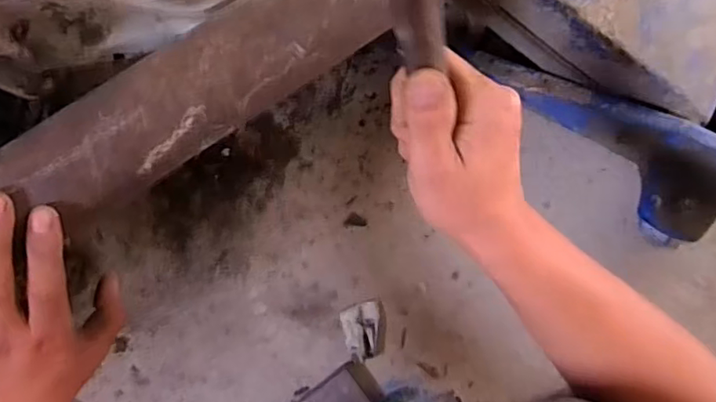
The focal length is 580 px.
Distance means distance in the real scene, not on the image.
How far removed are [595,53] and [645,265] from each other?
279 mm

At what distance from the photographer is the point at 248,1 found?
0.334 m

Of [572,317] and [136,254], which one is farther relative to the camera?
[136,254]

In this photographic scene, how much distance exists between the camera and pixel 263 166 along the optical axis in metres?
0.726

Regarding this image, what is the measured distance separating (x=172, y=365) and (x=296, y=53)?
0.499 m

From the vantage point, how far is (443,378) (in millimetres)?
690

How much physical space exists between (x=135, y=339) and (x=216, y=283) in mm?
122

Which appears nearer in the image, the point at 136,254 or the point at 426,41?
the point at 426,41

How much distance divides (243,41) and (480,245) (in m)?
0.178

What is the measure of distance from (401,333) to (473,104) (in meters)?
0.446

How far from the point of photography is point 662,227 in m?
0.635

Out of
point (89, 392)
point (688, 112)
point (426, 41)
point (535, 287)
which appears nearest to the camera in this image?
point (426, 41)

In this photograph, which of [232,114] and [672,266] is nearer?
[232,114]

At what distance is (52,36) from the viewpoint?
37.3cm

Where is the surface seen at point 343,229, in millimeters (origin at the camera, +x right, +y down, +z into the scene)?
(-19, 36, 715)

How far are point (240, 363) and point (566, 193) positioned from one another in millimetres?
443

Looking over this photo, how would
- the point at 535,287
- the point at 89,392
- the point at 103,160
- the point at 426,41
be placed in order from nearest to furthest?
the point at 426,41
the point at 103,160
the point at 535,287
the point at 89,392

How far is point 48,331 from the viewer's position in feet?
1.083

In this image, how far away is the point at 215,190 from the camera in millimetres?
712

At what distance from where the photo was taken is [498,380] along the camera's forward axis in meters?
0.688

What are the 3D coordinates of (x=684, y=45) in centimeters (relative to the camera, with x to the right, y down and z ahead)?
(31.2, -14.9, 58.8)

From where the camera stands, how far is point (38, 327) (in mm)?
325

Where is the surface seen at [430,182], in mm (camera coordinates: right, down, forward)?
(37, -9, 308)
